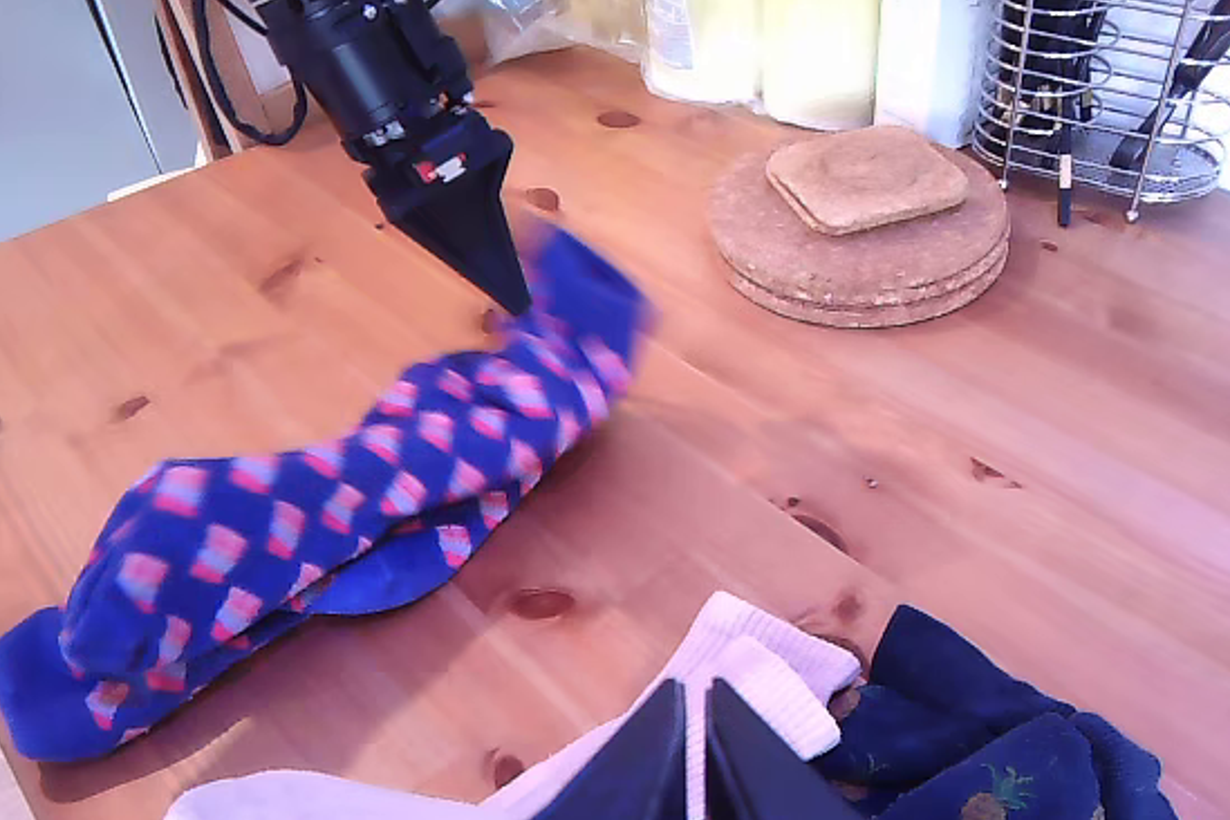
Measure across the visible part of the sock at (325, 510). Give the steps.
Real size ≈ 30.5 cm
Edge pixels: (0, 700), (637, 328)
Size in the image = √((637 − 0)² + (700 − 328)²) = 738 px
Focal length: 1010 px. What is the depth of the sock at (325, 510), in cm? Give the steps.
Distance from the camera = focal length × real size ÷ size in the image = 1010 × 30.5 ÷ 738 = 41.7 cm
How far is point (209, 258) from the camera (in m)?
0.678
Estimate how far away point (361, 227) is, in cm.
69.8
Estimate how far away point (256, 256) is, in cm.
67.8
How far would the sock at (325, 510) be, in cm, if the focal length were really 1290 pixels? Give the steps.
Distance from the camera = focal length × real size ÷ size in the image = 1290 × 30.5 ÷ 738 = 53.3 cm
